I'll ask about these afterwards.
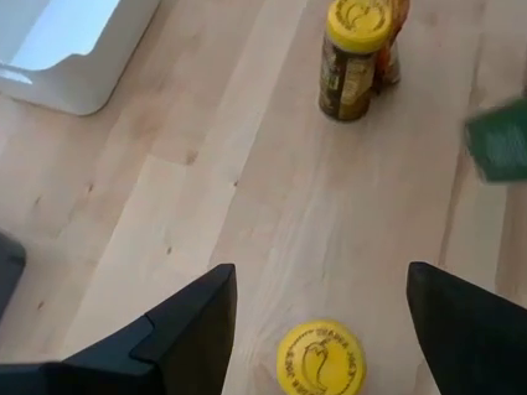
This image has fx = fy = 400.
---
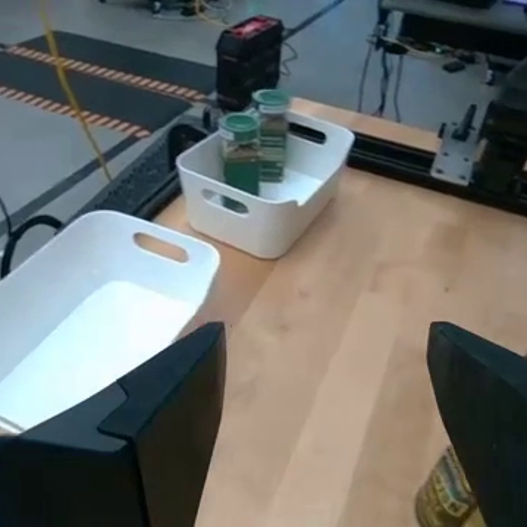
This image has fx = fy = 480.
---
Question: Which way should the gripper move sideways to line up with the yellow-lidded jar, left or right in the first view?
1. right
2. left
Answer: 1. right

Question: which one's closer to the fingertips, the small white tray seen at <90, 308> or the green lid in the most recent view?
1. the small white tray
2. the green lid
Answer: 1. the small white tray

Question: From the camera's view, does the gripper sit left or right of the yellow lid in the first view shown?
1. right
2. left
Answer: 2. left

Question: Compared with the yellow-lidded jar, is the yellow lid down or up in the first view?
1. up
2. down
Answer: 2. down

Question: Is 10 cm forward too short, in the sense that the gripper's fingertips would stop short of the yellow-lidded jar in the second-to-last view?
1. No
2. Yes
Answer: 2. Yes

